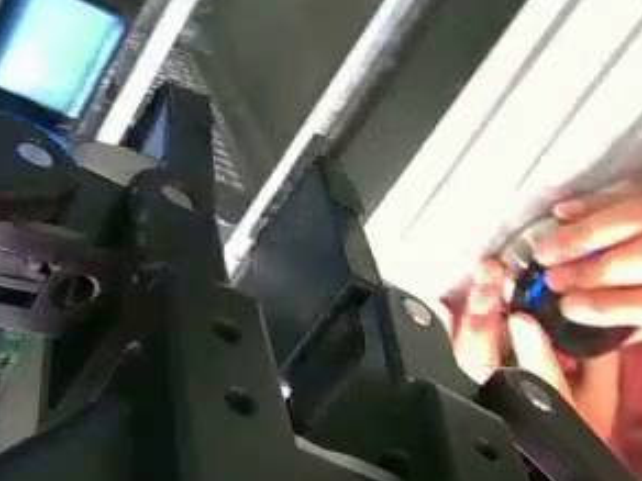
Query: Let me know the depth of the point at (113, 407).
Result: 3.2 inches.
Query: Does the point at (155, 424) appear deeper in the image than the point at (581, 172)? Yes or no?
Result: No.
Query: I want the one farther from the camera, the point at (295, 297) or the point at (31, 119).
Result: The point at (31, 119).
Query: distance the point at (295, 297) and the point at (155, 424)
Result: 2.5 inches.
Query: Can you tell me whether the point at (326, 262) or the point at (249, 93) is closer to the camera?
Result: The point at (326, 262).
